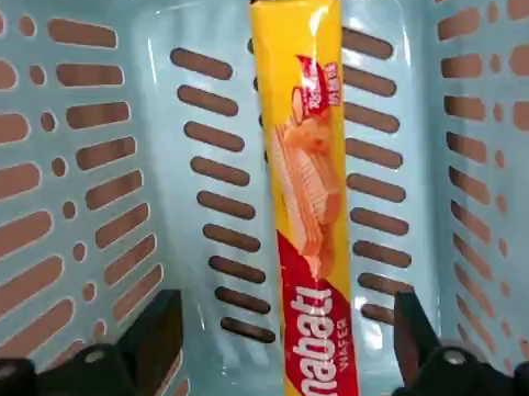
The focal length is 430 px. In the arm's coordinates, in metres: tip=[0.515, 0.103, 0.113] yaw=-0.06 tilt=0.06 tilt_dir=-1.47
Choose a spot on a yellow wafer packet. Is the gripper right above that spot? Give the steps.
Yellow wafer packet: at (305, 226)
Going straight down, the gripper lands at: (291, 286)
Gap right in the image: about 0.005 m
Gap up in the image: about 0.025 m
Image right, in the arm's axes = (cos(yaw), sin(yaw)) = (cos(-0.06), sin(-0.06)) = (0.998, -0.060)
Image up, in the arm's axes = (-sin(yaw), cos(yaw)) = (0.060, 0.998)
Move = gap right * image right + gap up * image up = 0.005 * (0.998, -0.060) + 0.025 * (0.060, 0.998) = (0.006, 0.025) m
Goal = tip + move = (0.515, 0.103) + (0.006, 0.025) = (0.521, 0.128) m
Distance to move = sqrt(0.006^2 + 0.025^2) = 0.026 m
Lined up (within 0.02 m)? 0.026 >= 0.02, so no
